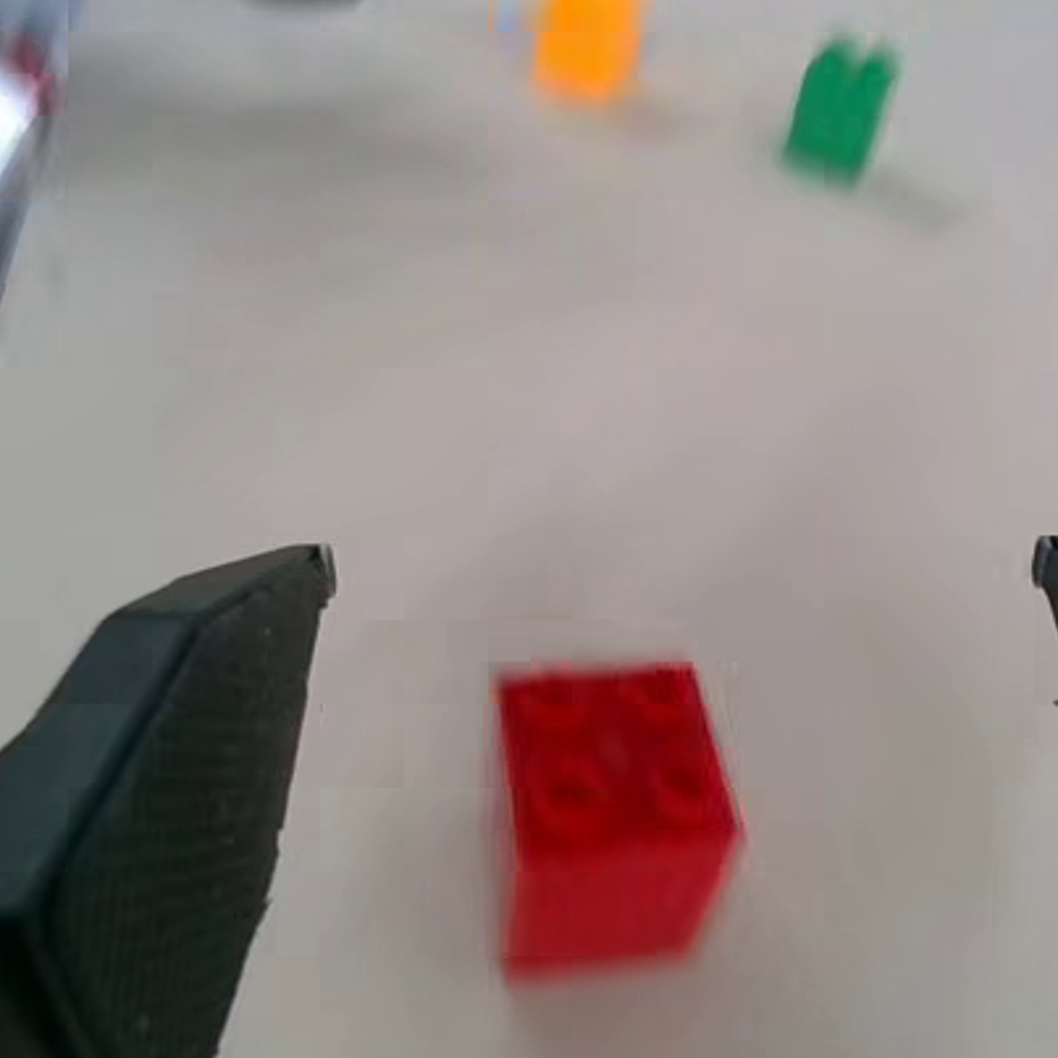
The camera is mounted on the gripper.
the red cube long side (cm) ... 4.4
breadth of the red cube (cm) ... 3.1
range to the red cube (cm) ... 14.0
